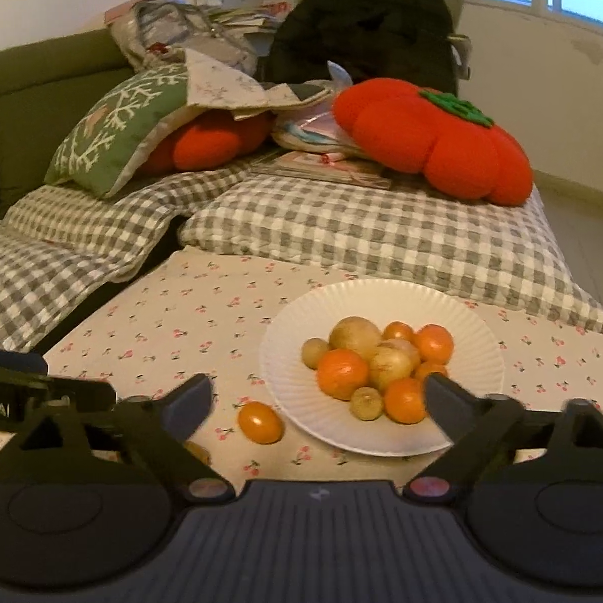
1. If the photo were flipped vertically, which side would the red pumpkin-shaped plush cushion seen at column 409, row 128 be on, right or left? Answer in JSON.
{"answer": "right"}
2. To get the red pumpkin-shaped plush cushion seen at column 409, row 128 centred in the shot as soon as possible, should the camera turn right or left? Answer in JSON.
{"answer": "right"}
